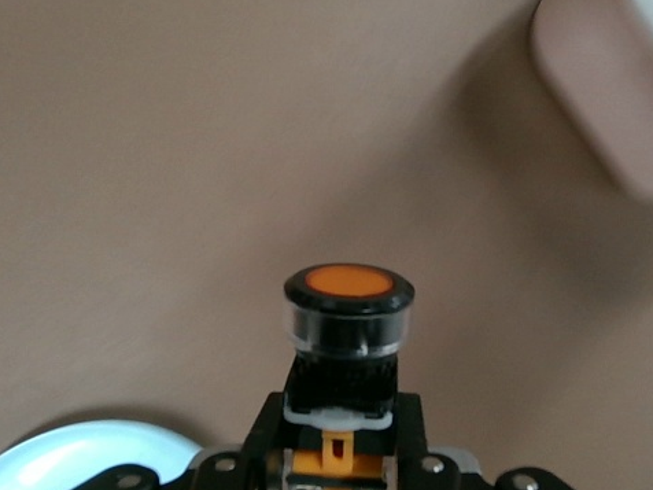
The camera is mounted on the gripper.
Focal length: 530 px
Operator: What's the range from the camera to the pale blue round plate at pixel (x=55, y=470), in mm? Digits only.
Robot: 342
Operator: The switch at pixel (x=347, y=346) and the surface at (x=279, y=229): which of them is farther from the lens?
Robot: surface at (x=279, y=229)
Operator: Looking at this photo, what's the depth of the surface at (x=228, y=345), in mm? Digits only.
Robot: 369
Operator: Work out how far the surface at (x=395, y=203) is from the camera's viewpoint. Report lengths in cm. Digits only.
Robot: 39.0
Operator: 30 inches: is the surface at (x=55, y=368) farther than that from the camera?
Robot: no
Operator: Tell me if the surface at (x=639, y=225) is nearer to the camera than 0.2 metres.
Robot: no
